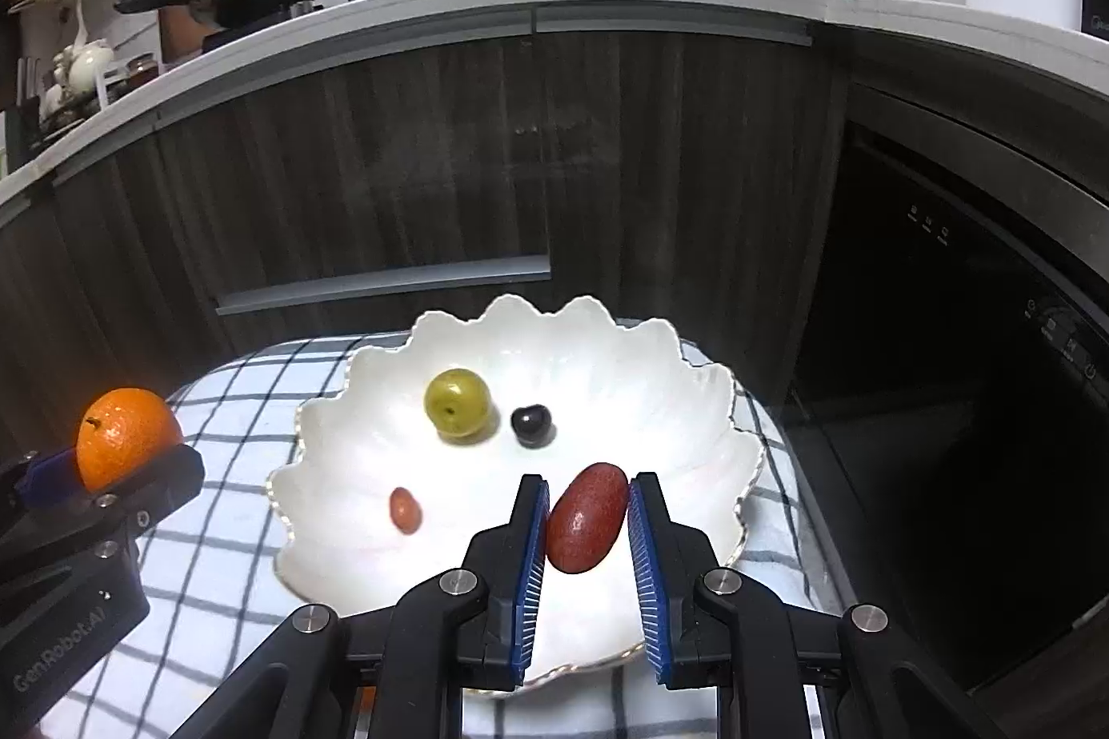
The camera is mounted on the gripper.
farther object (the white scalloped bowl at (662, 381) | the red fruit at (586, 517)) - the white scalloped bowl
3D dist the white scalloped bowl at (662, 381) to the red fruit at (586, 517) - 0.23 m
